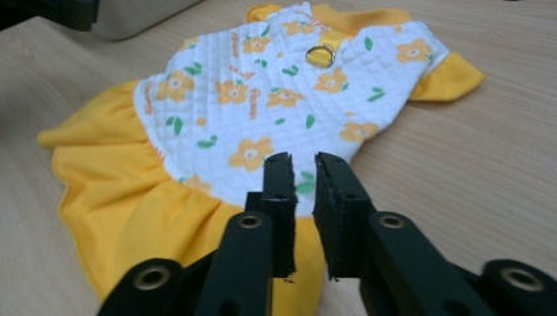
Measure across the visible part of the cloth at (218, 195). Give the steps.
Physical size ≈ 30.4 cm
Edge pixels: (90, 278), (447, 49)
Size in pixels = sqrt((447 - 90)^2 + (278 - 49)^2) = 424 px
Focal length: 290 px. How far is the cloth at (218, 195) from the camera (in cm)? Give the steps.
Depth = focal length * physical size / size in pixels = 290 * 30.4 / 424 = 20.8 cm
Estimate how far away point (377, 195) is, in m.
0.175
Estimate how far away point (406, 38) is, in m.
0.239
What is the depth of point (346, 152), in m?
0.178
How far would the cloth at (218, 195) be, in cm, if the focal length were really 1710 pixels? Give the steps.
Depth = focal length * physical size / size in pixels = 1710 * 30.4 / 424 = 122.6 cm
